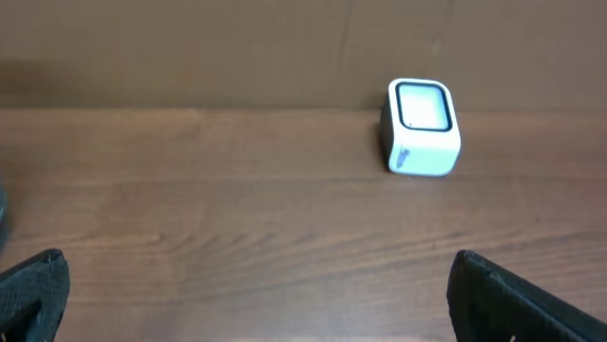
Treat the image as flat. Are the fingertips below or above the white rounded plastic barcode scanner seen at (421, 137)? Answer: below
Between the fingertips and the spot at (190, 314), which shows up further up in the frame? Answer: the fingertips
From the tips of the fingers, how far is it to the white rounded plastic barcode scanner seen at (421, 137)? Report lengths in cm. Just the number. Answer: 44.7
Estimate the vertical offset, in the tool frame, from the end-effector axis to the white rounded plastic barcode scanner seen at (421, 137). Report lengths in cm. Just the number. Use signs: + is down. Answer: 13.2
